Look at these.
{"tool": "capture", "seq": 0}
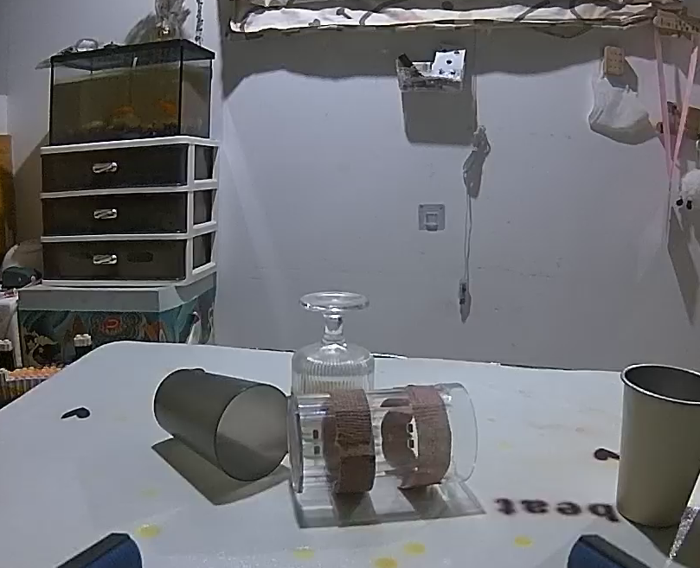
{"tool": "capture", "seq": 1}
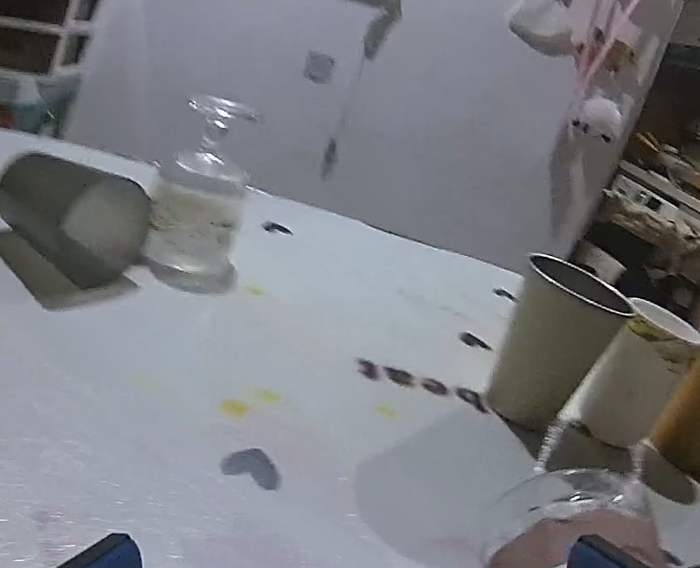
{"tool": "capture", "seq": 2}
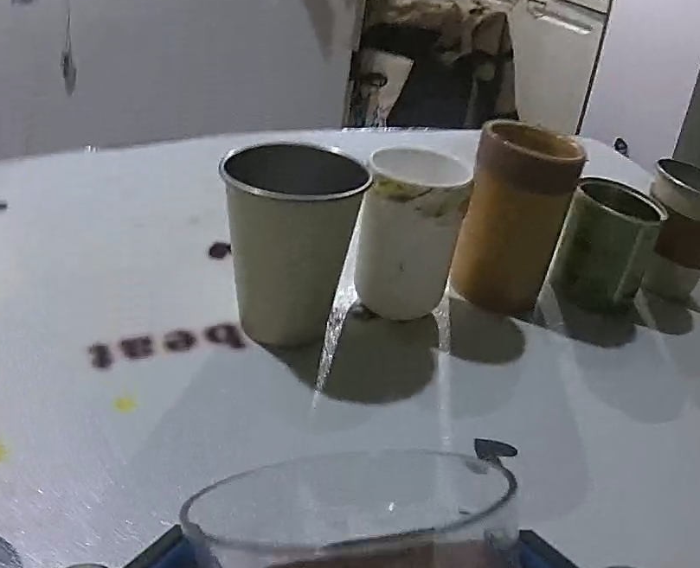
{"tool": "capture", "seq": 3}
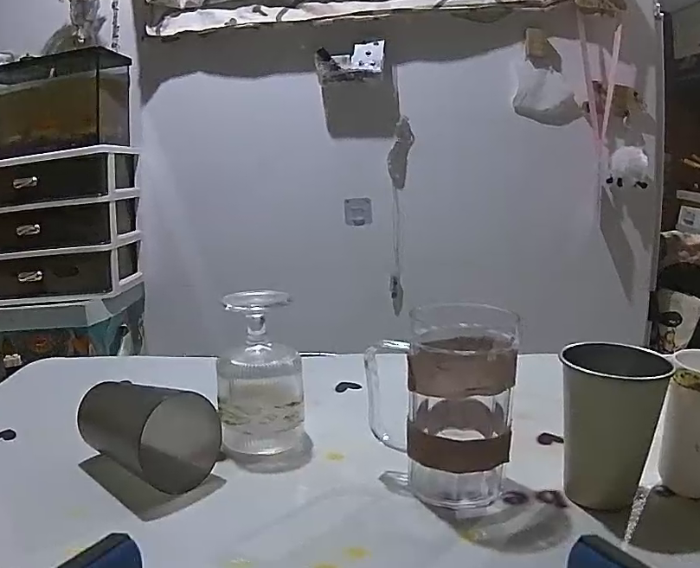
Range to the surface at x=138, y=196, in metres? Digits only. 1.32
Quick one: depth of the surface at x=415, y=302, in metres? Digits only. 1.36
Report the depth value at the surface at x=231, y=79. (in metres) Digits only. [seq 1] 1.23
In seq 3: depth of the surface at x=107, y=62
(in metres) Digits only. 1.16
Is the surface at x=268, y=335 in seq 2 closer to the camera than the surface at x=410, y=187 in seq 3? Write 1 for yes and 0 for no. 1
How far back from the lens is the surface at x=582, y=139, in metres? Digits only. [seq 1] 1.30
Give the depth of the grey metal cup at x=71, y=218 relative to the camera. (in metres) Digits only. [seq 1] 0.36
